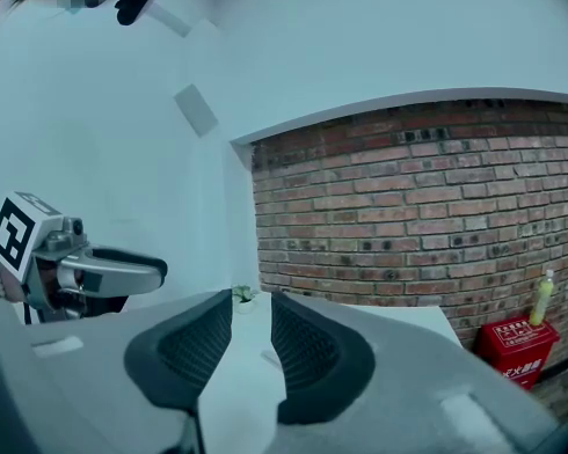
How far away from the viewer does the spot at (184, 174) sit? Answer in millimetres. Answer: Approximately 639 millimetres.
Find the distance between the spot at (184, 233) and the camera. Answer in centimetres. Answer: The spot at (184, 233) sits about 64.1 centimetres away.
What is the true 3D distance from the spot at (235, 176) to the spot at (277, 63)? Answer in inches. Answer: Roughly 21.5 inches in a straight line.
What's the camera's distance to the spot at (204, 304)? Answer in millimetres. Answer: The depth is 87 millimetres.
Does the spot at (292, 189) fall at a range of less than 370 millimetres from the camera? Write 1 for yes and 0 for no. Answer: 0
